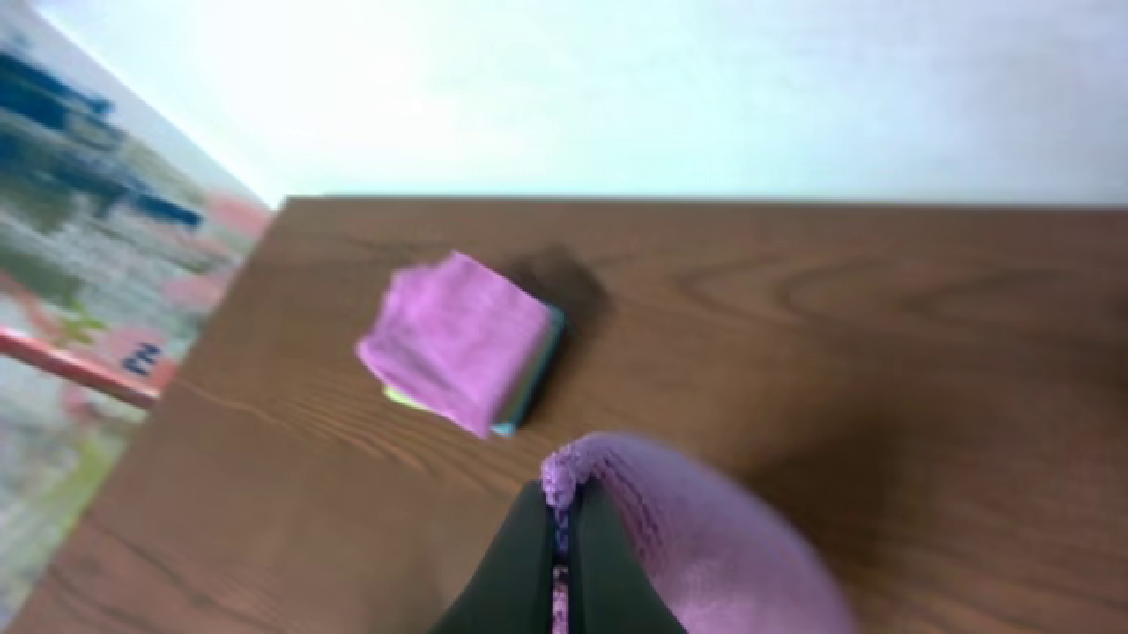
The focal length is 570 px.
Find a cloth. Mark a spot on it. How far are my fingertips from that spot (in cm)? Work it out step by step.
Where the fingertips would meet: at (557, 524), depth ≈ 9.5 cm
Cloth: at (455, 337), depth ≈ 52.1 cm
Ahead = object depth − fingertip depth = 52.1 − 9.5 = 42.6 cm
Right of the fingertips ≈ -9.3 cm
Down from the fingertips ≈ -1.4 cm
Distance = √(ahead² + right² + down²) = √(42.6² + (-9.3)² + (-1.4)²) = 43.6 cm
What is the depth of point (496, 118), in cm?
67.7
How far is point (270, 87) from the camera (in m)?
0.81
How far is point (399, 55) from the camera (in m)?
0.66
